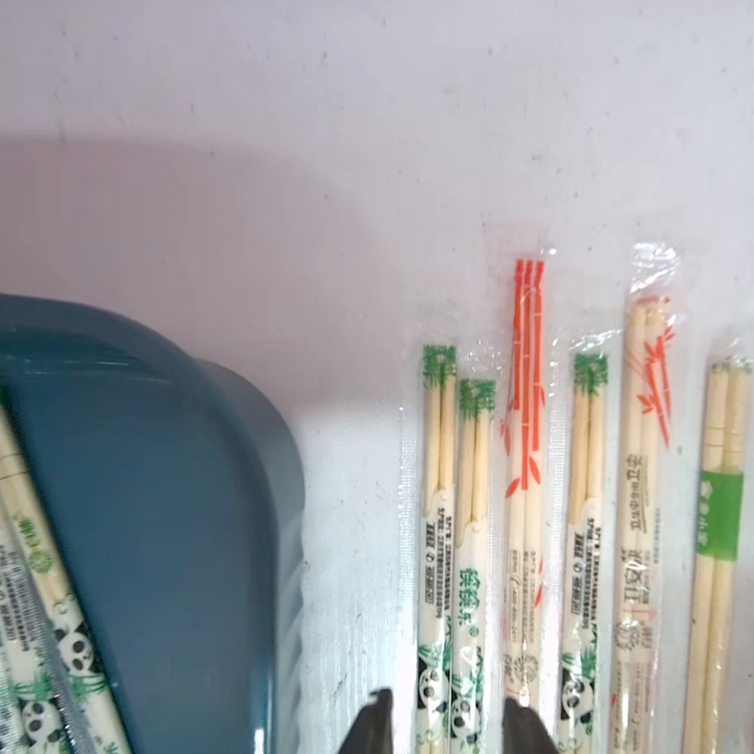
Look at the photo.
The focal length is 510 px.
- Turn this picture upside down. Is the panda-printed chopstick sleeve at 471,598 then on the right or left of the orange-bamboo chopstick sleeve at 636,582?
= right
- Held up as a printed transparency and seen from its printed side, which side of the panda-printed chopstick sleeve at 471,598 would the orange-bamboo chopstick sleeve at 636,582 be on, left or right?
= right
